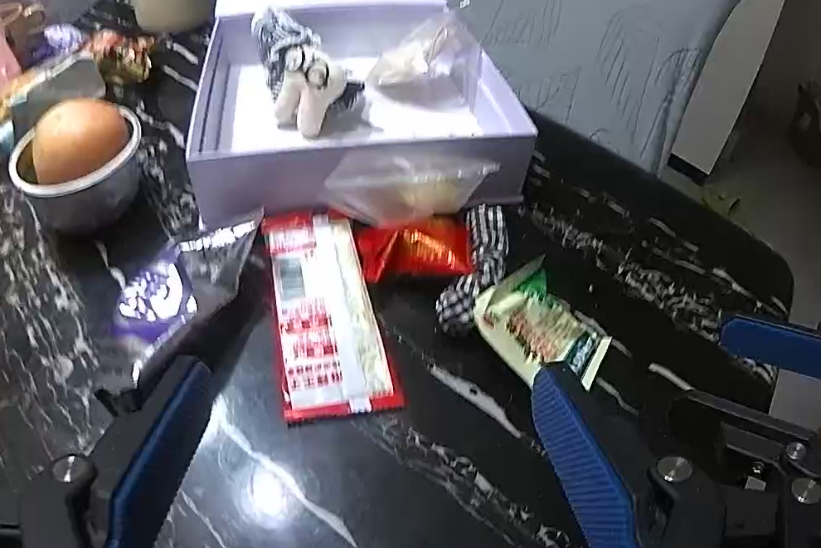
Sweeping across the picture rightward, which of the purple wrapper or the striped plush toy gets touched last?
the striped plush toy
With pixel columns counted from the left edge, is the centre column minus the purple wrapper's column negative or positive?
positive
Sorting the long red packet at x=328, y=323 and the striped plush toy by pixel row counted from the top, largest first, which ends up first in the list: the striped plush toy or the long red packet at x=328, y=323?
the long red packet
